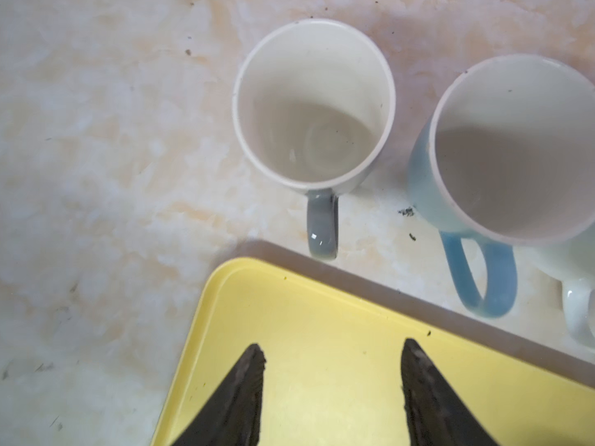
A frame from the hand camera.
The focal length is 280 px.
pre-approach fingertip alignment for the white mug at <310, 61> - left by 1.4 centimetres / up by 8.4 centimetres
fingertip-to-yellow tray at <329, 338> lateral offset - left by 0.3 centimetres
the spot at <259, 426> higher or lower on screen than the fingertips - lower
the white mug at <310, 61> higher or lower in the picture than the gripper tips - higher
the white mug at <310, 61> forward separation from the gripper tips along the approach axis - 11.2 centimetres
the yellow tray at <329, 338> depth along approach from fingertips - 8.5 centimetres
